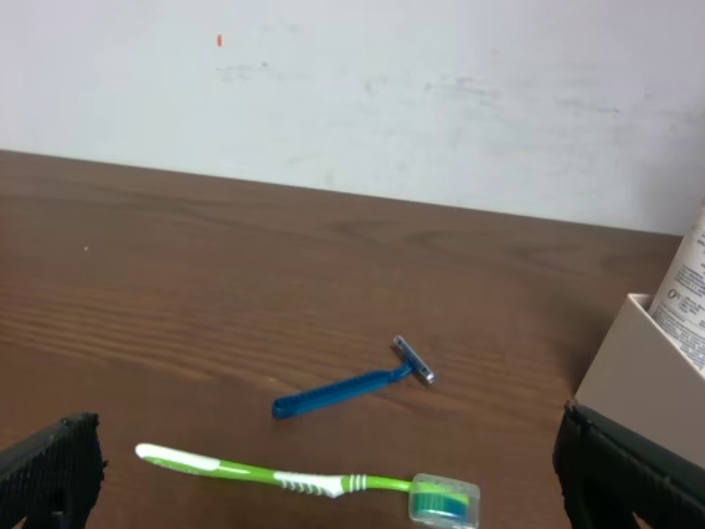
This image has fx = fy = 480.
In order to align with the green toothbrush, should the arm translate left or right?
=> right
Robot, how far are your fingertips from the blue razor?
=> 23 cm in a straight line.
in gripper frame, up/down to the green toothbrush?
=> Target offset 15 cm down.
